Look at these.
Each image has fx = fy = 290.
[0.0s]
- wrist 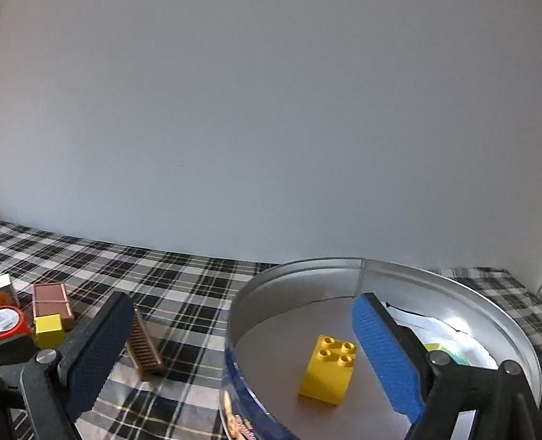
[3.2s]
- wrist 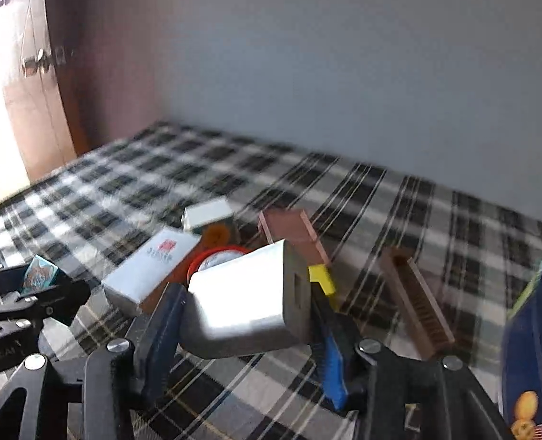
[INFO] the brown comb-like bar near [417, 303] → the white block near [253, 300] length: 140 mm
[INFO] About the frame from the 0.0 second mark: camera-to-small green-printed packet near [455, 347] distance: 242 mm
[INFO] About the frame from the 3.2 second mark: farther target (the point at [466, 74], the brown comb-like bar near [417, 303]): the point at [466, 74]
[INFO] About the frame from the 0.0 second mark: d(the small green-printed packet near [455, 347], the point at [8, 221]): 787 mm
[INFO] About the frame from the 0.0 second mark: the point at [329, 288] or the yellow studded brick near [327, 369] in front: the yellow studded brick near [327, 369]
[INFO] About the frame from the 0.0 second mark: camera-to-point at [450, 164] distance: 400 mm
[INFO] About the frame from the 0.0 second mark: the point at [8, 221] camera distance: 439 mm
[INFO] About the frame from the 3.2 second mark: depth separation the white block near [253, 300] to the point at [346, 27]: 207 mm
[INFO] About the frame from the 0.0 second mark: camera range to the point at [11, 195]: 425 mm
